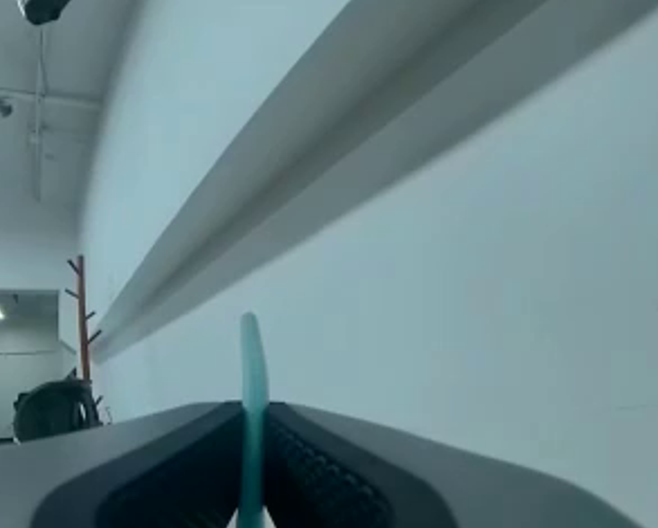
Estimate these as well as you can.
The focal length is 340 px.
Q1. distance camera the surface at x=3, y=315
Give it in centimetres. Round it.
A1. 498 centimetres

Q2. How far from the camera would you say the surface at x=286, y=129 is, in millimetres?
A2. 531 millimetres

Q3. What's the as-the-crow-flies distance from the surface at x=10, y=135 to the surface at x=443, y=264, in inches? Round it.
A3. 135 inches

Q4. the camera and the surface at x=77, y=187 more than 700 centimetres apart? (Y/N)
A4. N

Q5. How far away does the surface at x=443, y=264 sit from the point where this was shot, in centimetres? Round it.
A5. 44 centimetres

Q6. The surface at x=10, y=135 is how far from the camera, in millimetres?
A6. 2000 millimetres

